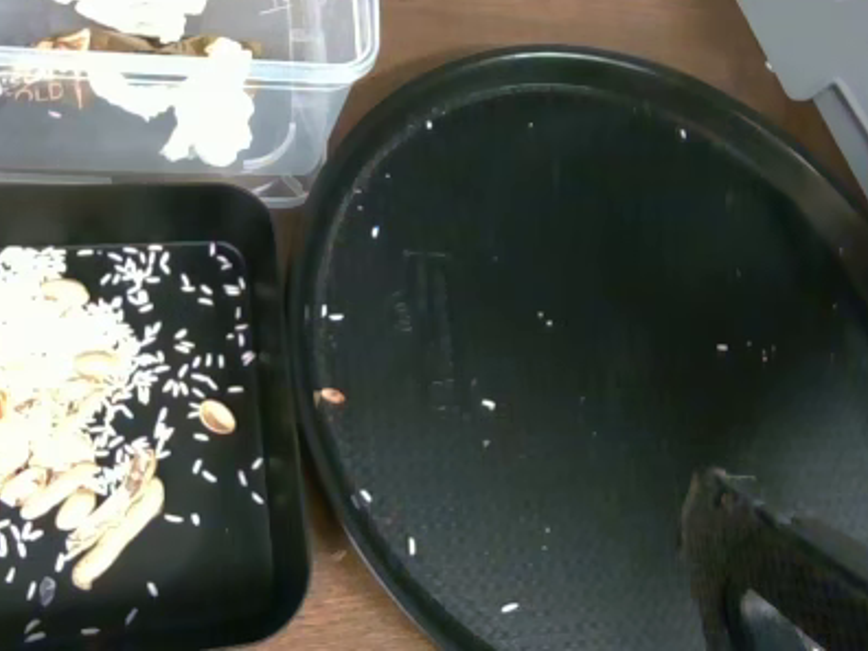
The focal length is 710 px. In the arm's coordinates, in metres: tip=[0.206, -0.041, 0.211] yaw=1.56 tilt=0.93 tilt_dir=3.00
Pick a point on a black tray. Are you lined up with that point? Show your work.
Black tray: at (575, 231)
Spot straight below the gripper: (239, 578)
Error right in the picture ≈ 0.172 m
Error up in the picture ≈ 0.179 m
Picture right, in the arm's axes = (cos(yaw), sin(yaw)) = (cos(1.56), sin(1.56)) = (0.011, 1.000)
Picture up, in the arm's axes = (-sin(yaw), cos(yaw)) = (-1.000, 0.011)
Move = error right × picture right + error up × picture up = 0.172 × (0.011, 1.000) + 0.179 × (-1.000, 0.011) = (-0.177, 0.174) m
New position = tip + move = (0.206, -0.041) + (-0.177, 0.174) = (0.029, 0.133) m
Distance to move = √((-0.177)² + 0.174²) = 0.248 m
Lined up (within 0.02 m)? 0.248 ≥ 0.02, so no
